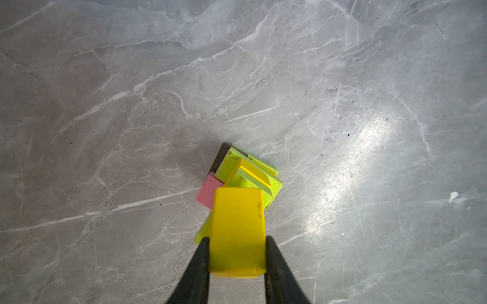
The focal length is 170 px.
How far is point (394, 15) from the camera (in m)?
0.176
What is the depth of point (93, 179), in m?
0.226
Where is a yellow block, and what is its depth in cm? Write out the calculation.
Pixel: (237, 239)
Edge pixels: (211, 231), (265, 232)
Size in pixels = √((265 − 211)² + (232 − 231)²) = 54 px
Actual size ≈ 2.8 cm
Distance from the camera = focal length × actual size / size in pixels = 170 × 2.8 / 54 = 8.8 cm
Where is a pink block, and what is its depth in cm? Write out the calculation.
Pixel: (205, 196)
Edge pixels: (203, 204), (216, 178)
Size in pixels = √((216 − 203)² + (204 − 178)²) = 29 px
Actual size ≈ 2.9 cm
Distance from the camera = focal length × actual size / size in pixels = 170 × 2.9 / 29 = 17.0 cm
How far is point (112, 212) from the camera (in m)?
0.230
